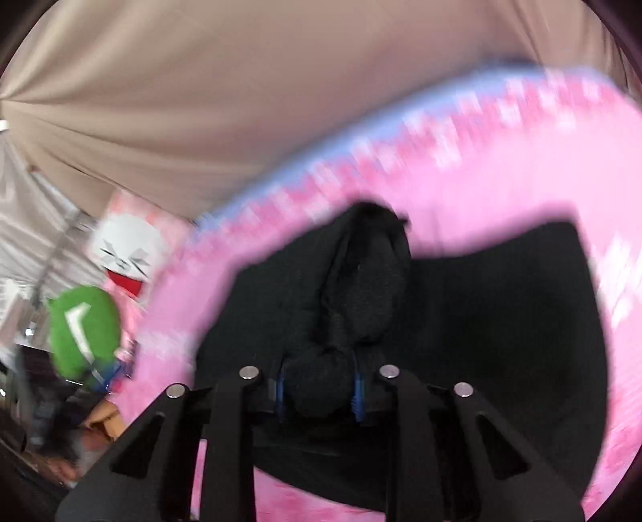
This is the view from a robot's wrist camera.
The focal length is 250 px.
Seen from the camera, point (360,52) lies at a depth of 0.26 metres.
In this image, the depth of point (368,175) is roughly 0.32 metres.
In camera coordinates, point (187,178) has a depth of 0.57 metres.
